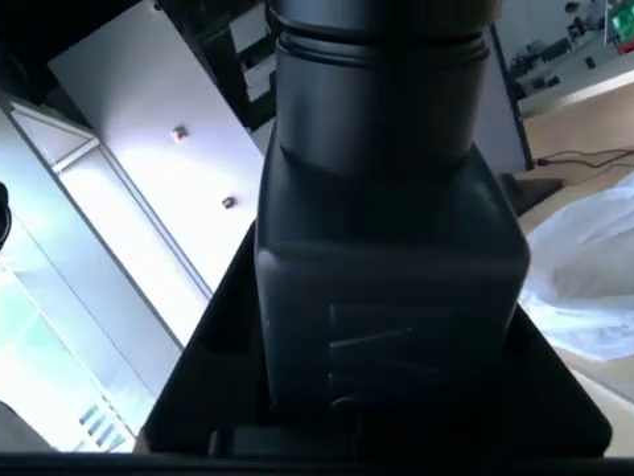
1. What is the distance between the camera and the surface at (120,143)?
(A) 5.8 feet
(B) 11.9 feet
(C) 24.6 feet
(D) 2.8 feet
(B) 11.9 feet
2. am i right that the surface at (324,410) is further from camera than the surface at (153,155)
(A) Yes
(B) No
(B) No
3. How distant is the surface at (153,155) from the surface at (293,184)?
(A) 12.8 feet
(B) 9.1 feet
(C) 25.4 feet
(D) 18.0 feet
(A) 12.8 feet
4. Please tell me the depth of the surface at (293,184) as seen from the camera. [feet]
0.2 feet
